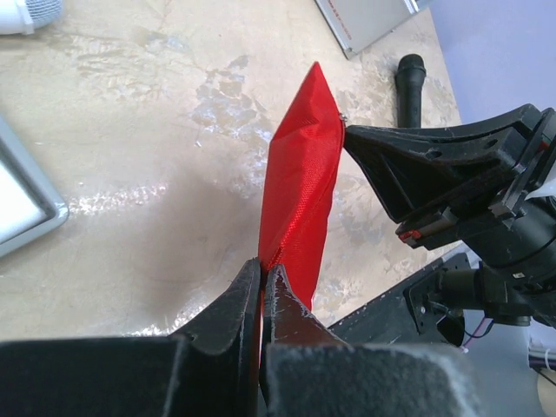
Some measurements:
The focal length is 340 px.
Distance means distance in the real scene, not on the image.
The distance from pixel column 133, row 124 to pixel column 485, row 380 is 0.68 meters.
Pixel column 71, row 141 appears at a camera distance of 0.27 meters.
In camera coordinates, pixel column 485, row 380 has a depth of 0.59 meters.
The distance from the camera to pixel column 17, row 159 comes out to 0.22 meters.
The distance from the camera to pixel column 538, row 21 exceeds that to pixel column 133, row 124 by 0.31 meters.
In camera coordinates, pixel column 310, row 28 has a depth of 0.48 meters.
Pixel column 368, row 111 appears at a camera distance of 0.53 meters.
